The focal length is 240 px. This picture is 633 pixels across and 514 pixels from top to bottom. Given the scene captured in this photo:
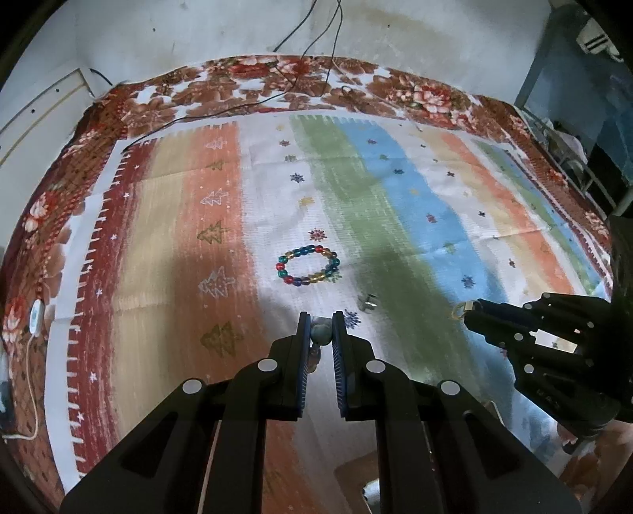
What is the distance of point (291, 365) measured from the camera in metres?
0.081

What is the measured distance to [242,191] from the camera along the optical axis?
332 mm

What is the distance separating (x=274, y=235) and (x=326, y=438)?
234 millimetres

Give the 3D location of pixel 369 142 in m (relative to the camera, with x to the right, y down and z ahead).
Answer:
(0.104, -0.254, 0.468)

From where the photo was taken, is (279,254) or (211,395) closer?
(211,395)

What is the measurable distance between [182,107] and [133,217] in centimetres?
39.8

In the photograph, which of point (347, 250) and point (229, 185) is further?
point (229, 185)

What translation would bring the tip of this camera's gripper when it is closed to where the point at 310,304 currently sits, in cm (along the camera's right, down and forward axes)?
(-1.0, 1.1, 12.3)

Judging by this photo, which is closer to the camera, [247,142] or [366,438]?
[366,438]

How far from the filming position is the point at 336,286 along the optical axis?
10.66 inches

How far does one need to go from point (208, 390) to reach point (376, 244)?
0.921 feet

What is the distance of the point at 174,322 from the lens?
215 millimetres

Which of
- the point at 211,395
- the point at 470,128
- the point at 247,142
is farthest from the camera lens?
the point at 470,128

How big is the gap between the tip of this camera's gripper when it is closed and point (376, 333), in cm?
13.6

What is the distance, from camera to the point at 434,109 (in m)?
0.696

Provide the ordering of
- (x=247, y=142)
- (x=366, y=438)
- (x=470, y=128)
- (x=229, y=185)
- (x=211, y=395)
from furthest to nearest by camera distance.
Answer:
(x=470, y=128) > (x=247, y=142) > (x=229, y=185) > (x=366, y=438) > (x=211, y=395)

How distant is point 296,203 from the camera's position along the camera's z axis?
0.333 meters

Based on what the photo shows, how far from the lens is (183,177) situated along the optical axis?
335 millimetres

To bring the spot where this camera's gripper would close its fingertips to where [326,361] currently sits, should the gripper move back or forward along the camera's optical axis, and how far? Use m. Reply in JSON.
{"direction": "forward", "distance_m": 0.089}

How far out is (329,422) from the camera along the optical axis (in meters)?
0.185

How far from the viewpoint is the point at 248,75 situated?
0.589m

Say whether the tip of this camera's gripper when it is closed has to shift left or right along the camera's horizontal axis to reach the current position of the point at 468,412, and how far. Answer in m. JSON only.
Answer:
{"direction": "right", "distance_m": 0.044}

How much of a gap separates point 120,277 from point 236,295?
0.164 meters

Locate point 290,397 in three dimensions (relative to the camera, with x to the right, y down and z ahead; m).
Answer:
(-0.010, 0.043, 0.068)

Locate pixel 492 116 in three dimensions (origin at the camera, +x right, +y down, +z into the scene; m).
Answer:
(0.786, -0.664, 0.753)

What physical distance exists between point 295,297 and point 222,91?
2.065 feet

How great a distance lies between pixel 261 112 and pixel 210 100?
0.579 feet
